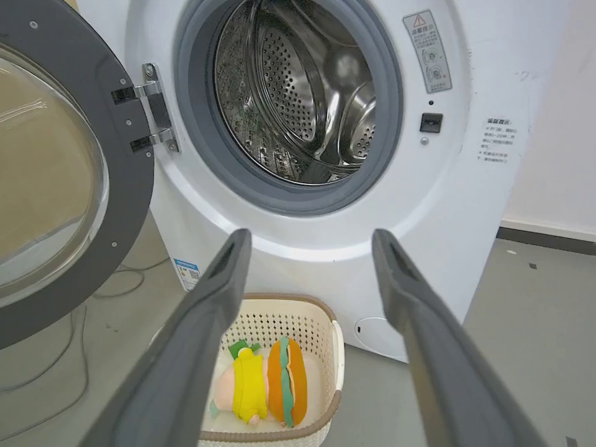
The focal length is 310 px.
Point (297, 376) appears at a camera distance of 51.5cm.
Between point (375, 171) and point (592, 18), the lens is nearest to point (375, 171).
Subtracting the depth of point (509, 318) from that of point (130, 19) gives -25.7cm.
